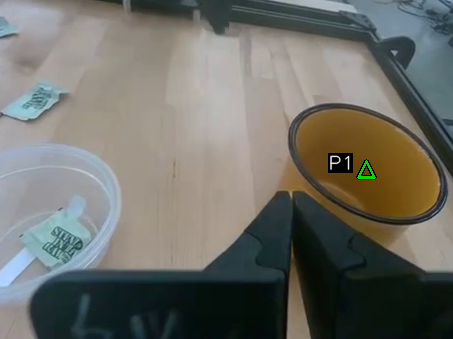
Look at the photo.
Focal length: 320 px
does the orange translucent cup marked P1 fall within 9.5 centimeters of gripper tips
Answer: No.
